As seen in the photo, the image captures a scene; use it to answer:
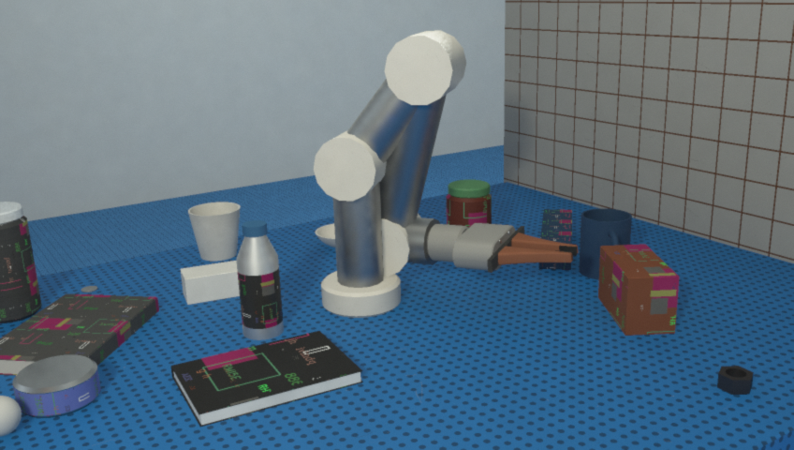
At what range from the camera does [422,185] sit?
107.0 cm

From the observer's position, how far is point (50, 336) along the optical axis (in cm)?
98.9

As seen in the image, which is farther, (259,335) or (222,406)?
(259,335)

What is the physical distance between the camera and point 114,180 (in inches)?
162.37

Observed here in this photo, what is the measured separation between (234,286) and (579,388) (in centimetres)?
51.7

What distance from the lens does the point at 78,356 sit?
897 millimetres

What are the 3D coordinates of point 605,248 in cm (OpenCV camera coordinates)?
(27.7, 3.2, 106.9)

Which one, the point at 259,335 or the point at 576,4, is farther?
the point at 576,4

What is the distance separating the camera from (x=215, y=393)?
0.85 m

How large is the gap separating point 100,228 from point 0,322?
286.0 cm

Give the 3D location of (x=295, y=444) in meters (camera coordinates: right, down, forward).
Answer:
(-0.098, 0.212, 0.777)

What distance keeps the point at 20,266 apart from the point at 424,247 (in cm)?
53.9

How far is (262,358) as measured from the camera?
924 millimetres

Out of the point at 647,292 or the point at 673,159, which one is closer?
the point at 647,292

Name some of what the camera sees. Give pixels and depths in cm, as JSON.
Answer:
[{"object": "box", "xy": [638, 290], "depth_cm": 97.0}, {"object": "mug", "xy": [601, 236], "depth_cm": 115.0}]

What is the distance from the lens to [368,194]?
104.1 cm

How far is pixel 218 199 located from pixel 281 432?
11.695 ft

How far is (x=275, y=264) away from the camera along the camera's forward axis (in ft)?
3.27
